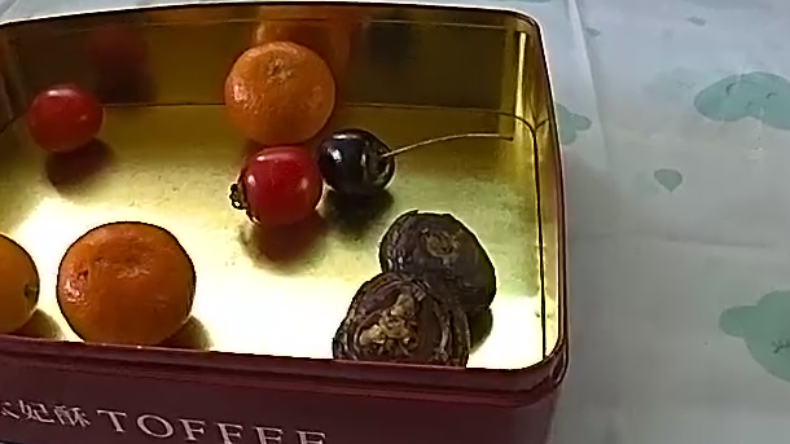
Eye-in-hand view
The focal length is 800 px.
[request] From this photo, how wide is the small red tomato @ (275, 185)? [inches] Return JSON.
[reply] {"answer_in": 1.2}
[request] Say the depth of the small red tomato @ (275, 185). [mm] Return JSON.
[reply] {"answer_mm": 267}
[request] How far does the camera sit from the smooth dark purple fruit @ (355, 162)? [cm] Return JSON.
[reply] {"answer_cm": 27.3}
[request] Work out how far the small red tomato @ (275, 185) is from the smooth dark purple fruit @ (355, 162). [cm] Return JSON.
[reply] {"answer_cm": 3.0}
